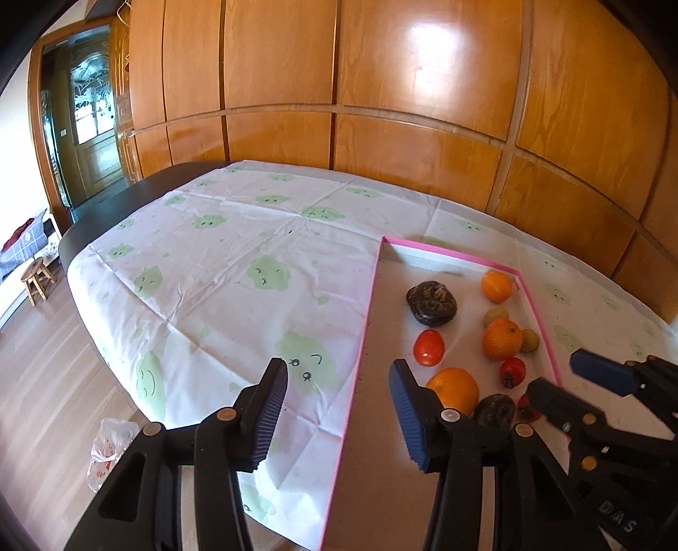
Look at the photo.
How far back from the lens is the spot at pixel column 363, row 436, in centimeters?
Around 15.8 cm
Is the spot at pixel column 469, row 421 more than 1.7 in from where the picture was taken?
Yes
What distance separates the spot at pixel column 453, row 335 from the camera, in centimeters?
Around 22.5 cm
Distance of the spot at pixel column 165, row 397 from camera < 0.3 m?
Yes
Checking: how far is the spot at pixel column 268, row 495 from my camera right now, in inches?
Around 5.3 in
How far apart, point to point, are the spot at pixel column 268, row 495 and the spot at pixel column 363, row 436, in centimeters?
Around 8.0 cm
